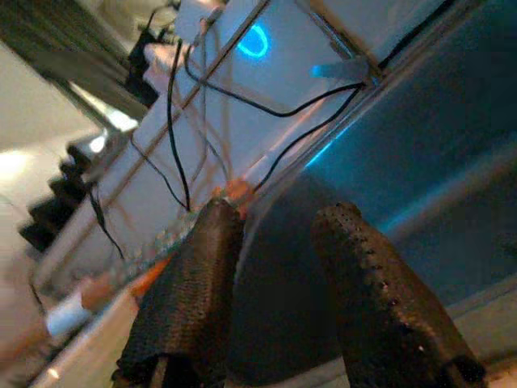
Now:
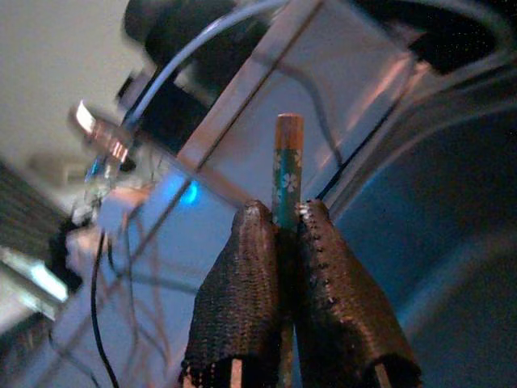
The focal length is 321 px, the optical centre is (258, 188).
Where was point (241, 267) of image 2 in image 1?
on the gripper
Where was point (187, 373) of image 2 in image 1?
on the gripper
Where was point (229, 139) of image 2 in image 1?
out of view
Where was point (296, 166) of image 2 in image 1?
moved
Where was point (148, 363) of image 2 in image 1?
[213, 179]
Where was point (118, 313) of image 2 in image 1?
[190, 128]
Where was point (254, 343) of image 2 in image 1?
on the gripper
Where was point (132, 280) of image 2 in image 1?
[205, 97]
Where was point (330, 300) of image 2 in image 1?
on the gripper
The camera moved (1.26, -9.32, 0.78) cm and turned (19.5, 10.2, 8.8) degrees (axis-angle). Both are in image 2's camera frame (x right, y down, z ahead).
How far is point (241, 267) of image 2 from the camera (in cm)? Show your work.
Same point in image 1: it moves with the camera, so can't triangulate
Estimated depth ≈ 6.7 cm
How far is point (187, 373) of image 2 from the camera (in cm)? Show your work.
Same point in image 1: it moves with the camera, so can't triangulate
Estimated depth ≈ 5.6 cm
